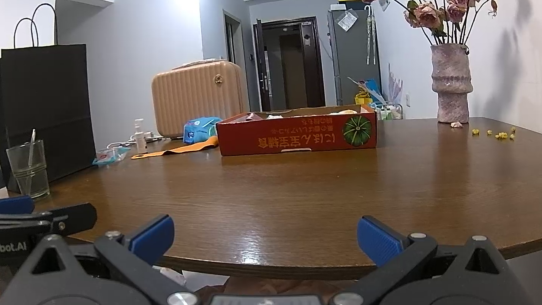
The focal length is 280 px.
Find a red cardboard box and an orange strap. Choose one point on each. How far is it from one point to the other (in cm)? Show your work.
Red cardboard box: pixel (298, 133), depth: about 55.5 cm
Orange strap: pixel (173, 150), depth: about 70.6 cm
Gap in the image plane: about 30.7 cm
Depth gap = 70.6 - 55.5 = 15.1 cm
Total distance = sqrt(gap in the image plane^2 + depth gap^2) = sqrt(30.7^2 + 15.1^2) = 34.2 cm
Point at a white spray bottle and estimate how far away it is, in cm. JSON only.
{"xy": [139, 137], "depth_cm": 73.5}
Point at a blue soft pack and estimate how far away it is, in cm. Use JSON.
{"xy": [199, 131], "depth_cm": 78.4}
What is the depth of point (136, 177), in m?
0.496
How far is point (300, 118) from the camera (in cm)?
54.6
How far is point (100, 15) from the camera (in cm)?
316.6
